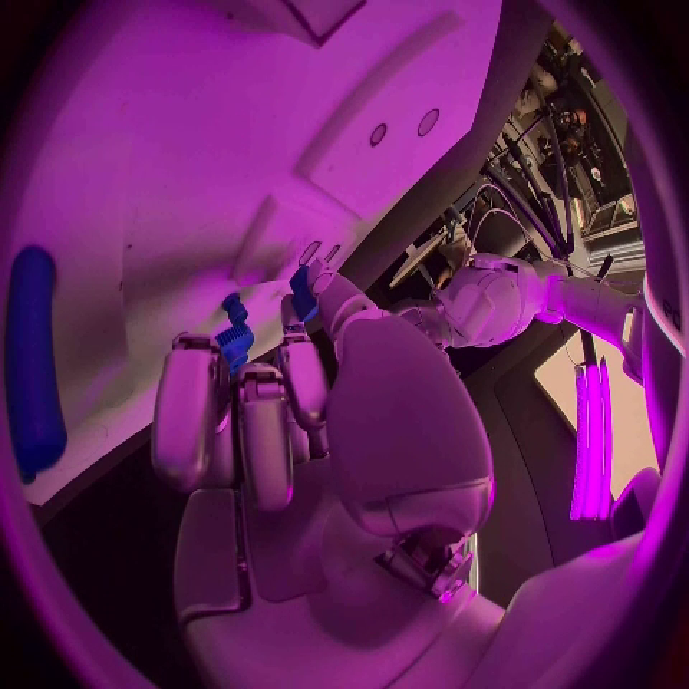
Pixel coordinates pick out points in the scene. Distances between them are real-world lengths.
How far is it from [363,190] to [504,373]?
9.729 ft

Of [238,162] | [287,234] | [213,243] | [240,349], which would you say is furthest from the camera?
[240,349]

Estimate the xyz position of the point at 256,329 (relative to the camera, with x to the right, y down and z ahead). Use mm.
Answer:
(-92, -14, 204)

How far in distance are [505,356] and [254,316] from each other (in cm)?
329.9

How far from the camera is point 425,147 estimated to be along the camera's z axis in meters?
0.119

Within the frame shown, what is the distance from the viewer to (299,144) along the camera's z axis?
2.67 inches

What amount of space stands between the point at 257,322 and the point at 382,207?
0.525 ft

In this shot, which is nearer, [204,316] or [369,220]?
[204,316]

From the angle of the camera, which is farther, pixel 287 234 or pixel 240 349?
pixel 240 349

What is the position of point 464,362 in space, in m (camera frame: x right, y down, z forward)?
(2.081, 0.238, 2.827)

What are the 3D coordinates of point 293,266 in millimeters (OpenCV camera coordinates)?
(-35, -48, 142)

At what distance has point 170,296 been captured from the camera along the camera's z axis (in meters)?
0.076

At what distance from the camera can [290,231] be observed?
0.347 feet

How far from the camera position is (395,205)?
20.6 cm

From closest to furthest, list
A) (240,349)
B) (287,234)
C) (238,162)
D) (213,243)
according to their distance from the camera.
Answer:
(238,162), (213,243), (287,234), (240,349)

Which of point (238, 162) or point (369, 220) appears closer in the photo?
point (238, 162)

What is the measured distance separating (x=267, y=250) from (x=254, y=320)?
0.095 m

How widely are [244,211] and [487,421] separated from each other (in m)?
2.551

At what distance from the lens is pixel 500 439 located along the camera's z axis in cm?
145.8

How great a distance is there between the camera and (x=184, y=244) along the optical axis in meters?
0.064

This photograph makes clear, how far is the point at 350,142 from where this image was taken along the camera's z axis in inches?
2.97

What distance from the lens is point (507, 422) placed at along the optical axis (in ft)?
4.976

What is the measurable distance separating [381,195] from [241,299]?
137 mm
